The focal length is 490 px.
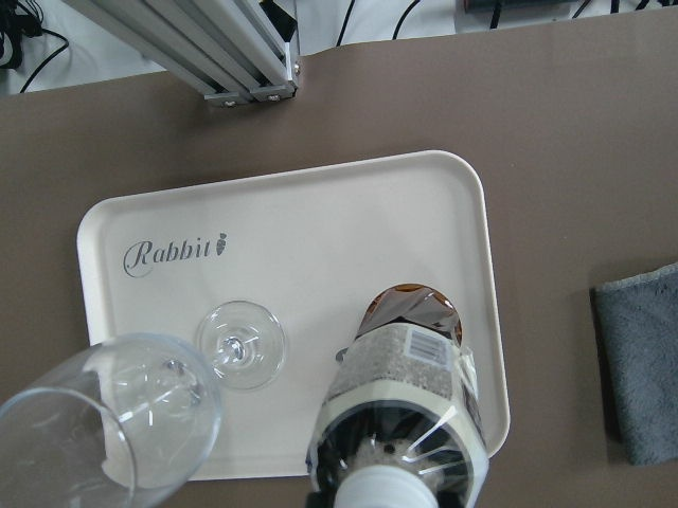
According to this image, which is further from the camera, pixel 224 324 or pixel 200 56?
pixel 224 324

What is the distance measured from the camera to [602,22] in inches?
13.08

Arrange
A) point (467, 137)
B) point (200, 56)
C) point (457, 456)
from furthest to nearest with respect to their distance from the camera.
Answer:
point (467, 137)
point (200, 56)
point (457, 456)

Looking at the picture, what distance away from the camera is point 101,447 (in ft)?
0.60

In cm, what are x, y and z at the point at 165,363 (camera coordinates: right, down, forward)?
(-7.8, 5.0, 21.8)

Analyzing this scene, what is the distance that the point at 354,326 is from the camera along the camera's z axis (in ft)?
1.19

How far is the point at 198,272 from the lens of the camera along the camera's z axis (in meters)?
0.38

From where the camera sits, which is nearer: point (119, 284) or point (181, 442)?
point (181, 442)

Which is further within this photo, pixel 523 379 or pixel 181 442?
pixel 523 379

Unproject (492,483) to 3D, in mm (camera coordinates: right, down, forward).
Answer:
(109, 166, 352)

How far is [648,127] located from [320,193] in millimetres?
229

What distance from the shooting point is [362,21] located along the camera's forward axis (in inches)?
17.06

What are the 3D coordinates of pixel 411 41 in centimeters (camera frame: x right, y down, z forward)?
(5.1, -15.1, 35.0)

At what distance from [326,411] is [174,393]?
71mm

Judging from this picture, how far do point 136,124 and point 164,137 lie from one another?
0.084 ft

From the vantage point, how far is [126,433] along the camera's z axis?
0.591 ft

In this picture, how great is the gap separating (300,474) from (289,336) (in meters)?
0.10

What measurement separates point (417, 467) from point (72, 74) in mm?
506

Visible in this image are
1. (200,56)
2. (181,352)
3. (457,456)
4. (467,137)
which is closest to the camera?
(457,456)

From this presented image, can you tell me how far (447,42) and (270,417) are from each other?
0.997 ft

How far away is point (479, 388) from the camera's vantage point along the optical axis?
1.146 ft

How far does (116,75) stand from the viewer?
48.6 centimetres

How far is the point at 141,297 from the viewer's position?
384 mm
